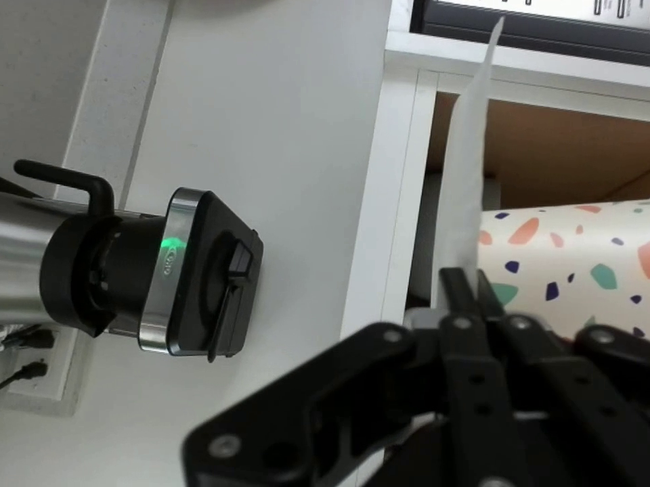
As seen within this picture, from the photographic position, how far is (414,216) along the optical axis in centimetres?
41.9

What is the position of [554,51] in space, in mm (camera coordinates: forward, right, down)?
(449, 215, -181)

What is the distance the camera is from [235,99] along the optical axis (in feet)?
2.728

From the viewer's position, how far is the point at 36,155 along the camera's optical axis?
2.491ft

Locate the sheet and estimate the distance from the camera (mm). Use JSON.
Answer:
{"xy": [464, 176], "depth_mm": 174}

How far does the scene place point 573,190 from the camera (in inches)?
23.83

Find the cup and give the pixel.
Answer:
(583,271)

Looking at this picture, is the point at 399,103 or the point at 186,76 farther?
the point at 186,76

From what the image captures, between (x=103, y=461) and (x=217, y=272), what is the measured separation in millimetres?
399

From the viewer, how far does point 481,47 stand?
0.412 meters

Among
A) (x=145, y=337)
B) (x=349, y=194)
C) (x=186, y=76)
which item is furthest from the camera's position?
(x=186, y=76)

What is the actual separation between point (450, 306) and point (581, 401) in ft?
0.180

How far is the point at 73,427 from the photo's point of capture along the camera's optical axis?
2.518 ft

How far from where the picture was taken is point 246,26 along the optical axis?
0.851m

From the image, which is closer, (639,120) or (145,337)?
(639,120)

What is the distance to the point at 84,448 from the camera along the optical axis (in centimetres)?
76.1

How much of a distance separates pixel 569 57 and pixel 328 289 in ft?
1.560

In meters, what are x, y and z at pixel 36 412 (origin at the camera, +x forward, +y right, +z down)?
(0.753, -0.412, 0.243)

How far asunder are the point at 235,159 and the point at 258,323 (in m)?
0.266
